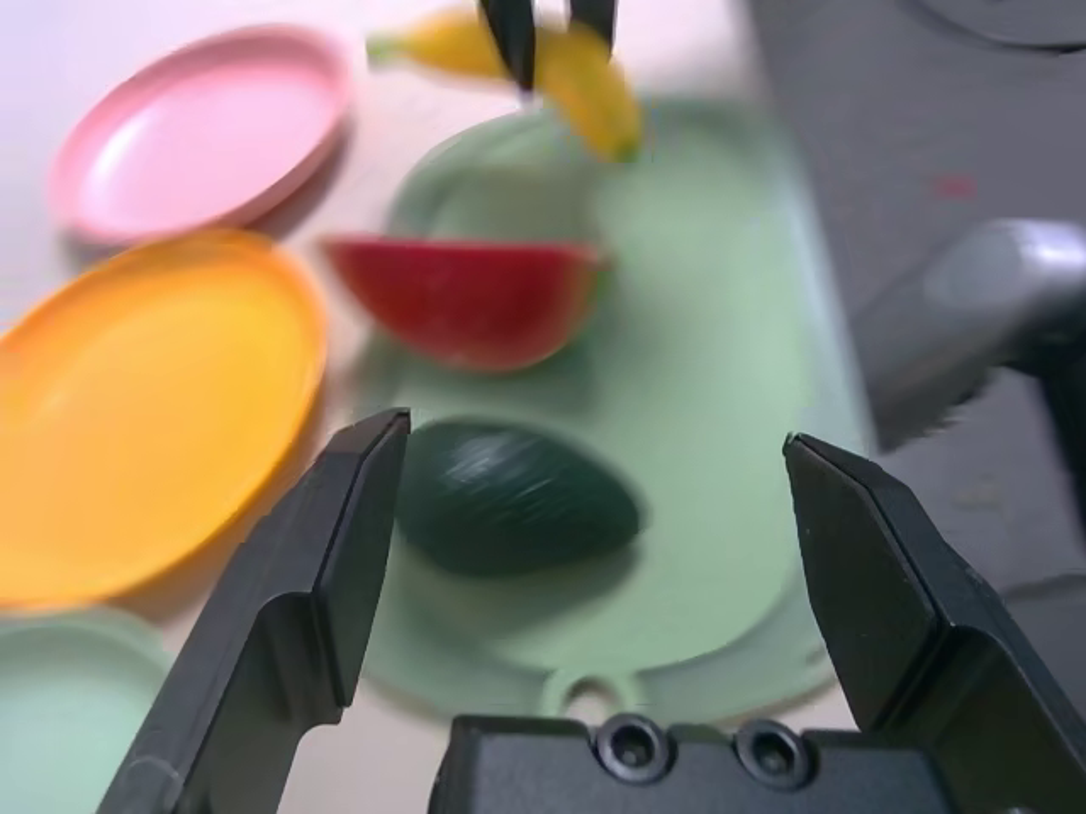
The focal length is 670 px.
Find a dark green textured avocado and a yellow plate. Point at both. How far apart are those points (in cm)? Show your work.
Dark green textured avocado: pixel (499, 499), depth ≈ 21.9 cm
Yellow plate: pixel (160, 382), depth ≈ 35.1 cm
Gap in the image plane ≈ 19.2 cm
Depth gap = 35.1 - 21.9 = 13.2 cm
Total distance = √(gap in the image plane² + depth gap²) = √(19.2² + 13.2²) = 23.3 cm
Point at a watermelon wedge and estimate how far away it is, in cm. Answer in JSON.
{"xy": [481, 306], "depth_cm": 24.9}
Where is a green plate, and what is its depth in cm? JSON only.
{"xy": [710, 351], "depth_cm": 30.6}
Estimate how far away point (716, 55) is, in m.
0.430
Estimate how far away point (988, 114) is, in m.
1.381
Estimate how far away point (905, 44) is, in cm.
154.2
